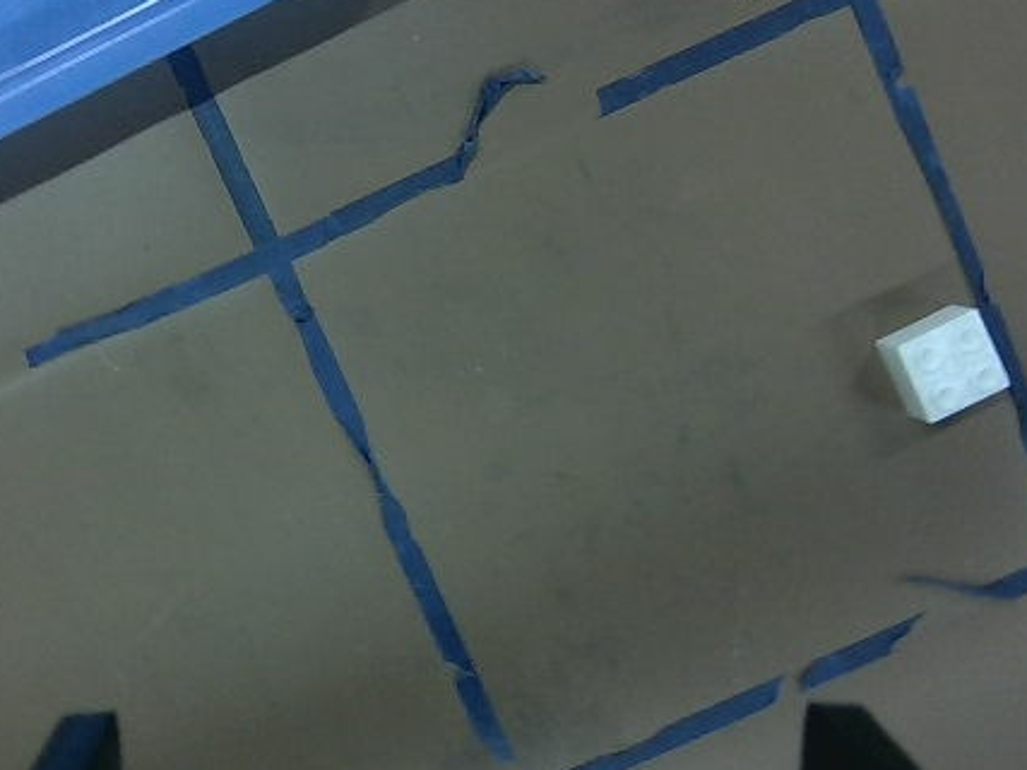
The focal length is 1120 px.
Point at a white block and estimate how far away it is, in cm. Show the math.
Location: (941, 357)
Edges: (923, 321), (964, 408)
Apparent span = √((964 − 923)² + (408 − 321)²) = 96 px
Actual span ≈ 3.5 cm
Depth = focal length × actual span / apparent span = 1120 × 3.5 / 96 = 40.8 cm
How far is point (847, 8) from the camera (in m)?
0.42
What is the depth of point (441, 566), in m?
0.44
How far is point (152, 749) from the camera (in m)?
0.44
